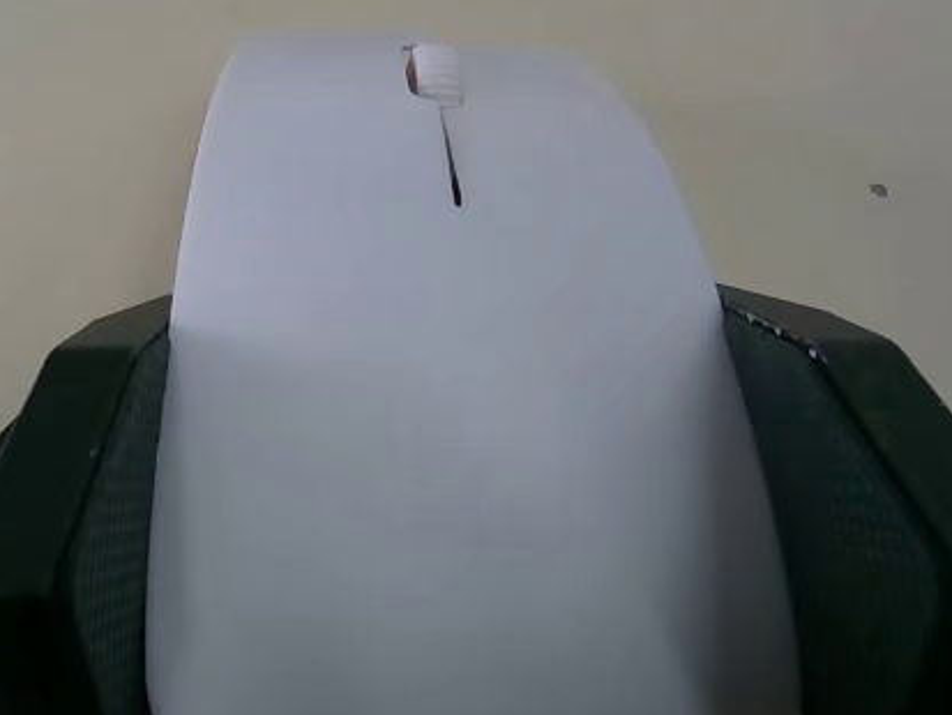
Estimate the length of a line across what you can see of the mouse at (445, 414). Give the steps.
Physical span ≈ 5.4 cm
Edge pixels: (164, 414), (743, 414)
Span in the image = 743 - 164 = 579 px
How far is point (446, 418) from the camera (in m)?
0.08
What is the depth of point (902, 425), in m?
0.07
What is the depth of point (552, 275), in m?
0.09
